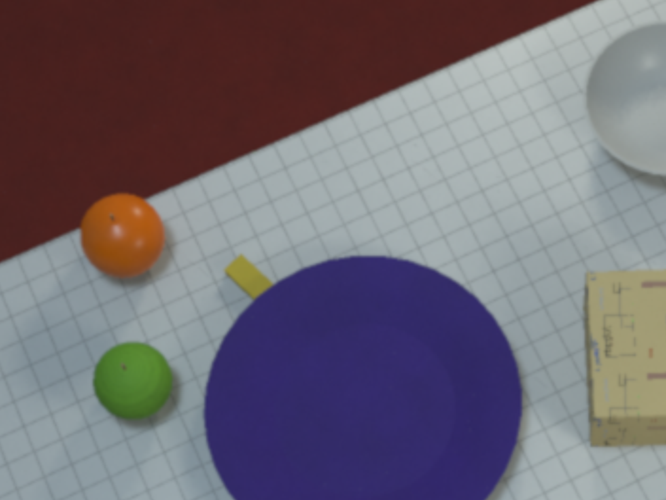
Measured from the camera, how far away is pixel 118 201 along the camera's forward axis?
1391 mm

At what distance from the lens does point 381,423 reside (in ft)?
4.435

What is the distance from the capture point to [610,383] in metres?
1.269

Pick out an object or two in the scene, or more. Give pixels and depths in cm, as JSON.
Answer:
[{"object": "plate", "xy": [362, 408], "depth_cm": 135.8}]

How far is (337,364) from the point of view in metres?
1.375

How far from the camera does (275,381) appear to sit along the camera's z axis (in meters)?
1.374

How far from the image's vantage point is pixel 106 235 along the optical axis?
4.520ft

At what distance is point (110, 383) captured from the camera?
4.383 ft
